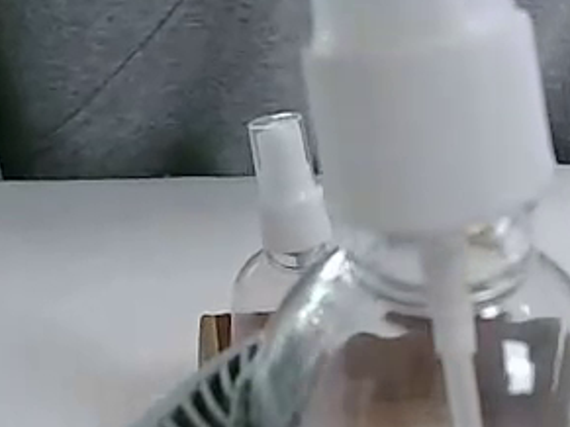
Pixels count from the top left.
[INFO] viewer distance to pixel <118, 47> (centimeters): 51.5
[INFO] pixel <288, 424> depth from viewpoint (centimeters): 10.0
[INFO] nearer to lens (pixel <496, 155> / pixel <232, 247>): pixel <496, 155>
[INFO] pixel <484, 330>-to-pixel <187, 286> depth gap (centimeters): 34.4
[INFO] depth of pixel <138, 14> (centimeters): 50.5
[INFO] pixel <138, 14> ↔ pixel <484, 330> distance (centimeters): 44.7
